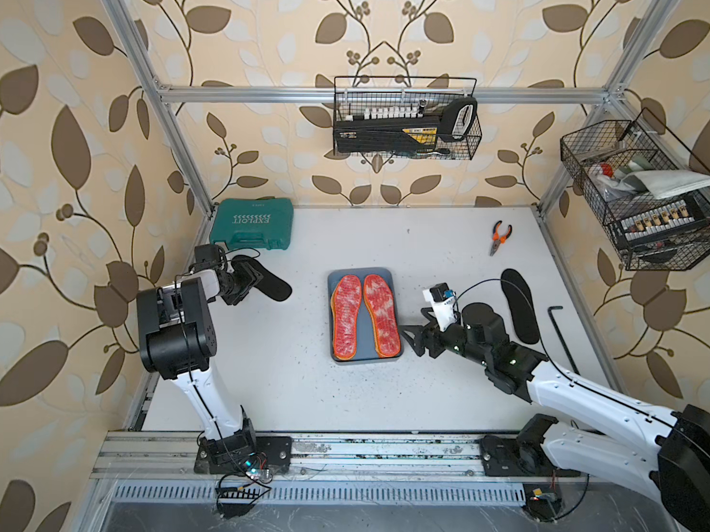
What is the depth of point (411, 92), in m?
0.92
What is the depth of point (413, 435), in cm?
79.5
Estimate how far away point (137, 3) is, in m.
0.80
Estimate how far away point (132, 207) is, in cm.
85.6
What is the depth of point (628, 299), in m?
0.90
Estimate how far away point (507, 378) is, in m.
0.60
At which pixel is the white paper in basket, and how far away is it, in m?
(660, 183), 0.653 m
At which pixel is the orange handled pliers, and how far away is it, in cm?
(497, 238), 113.1 cm
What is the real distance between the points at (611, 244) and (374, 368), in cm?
59.4
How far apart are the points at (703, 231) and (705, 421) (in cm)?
39.8
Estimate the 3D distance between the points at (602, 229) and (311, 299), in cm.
72.7
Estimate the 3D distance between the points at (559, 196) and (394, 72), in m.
0.72
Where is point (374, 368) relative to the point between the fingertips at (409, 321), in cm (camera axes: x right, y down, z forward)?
-7.5, 13.3, 7.1
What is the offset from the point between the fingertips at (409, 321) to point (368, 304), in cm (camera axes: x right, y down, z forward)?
-8.6, -1.4, 15.6
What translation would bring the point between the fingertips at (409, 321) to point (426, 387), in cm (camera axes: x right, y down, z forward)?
4.9, 16.9, 4.1
